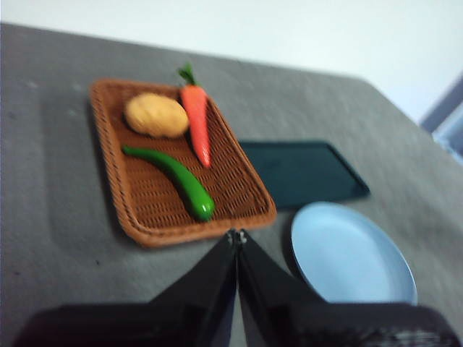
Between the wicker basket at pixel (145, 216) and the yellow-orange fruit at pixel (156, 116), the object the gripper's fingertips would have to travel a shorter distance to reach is the wicker basket.
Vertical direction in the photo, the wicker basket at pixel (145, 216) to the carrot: up.
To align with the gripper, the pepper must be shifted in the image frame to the right.
